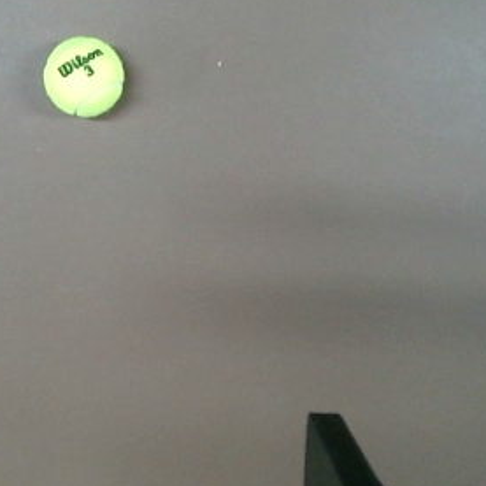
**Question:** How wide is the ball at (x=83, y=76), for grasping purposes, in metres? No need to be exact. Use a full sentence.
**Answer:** A gripper closing on the ball at (x=83, y=76) needs an opening of about 0.07 metres.

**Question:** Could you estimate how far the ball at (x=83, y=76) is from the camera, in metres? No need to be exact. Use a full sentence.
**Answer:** The ball at (x=83, y=76) is at a depth of 0.57 metres.

